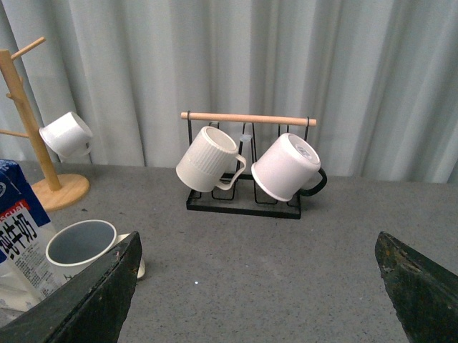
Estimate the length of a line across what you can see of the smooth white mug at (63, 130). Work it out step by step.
Physical size ≈ 6.6 cm
Opposite edges: (57, 119), (75, 150)
Size in the image = √((75 − 57)² + (150 − 119)²) = 36 px
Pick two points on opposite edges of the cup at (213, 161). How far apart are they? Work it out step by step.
Physical size ≈ 11.3 cm
Opposite edges: (195, 189), (230, 138)
Size in the image = √((230 − 195)² + (189 − 138)²) = 62 px
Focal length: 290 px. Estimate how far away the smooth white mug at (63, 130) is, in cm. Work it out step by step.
Distance from the camera = focal length × physical size / size in the image = 290 × 6.6 / 36 = 53.2 cm
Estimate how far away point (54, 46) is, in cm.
58.8
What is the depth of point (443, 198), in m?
0.609
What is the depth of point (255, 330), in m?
0.356
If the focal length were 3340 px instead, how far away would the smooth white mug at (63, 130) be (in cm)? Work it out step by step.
Distance from the camera = focal length × physical size / size in the image = 3340 × 6.6 / 36 = 612.3 cm
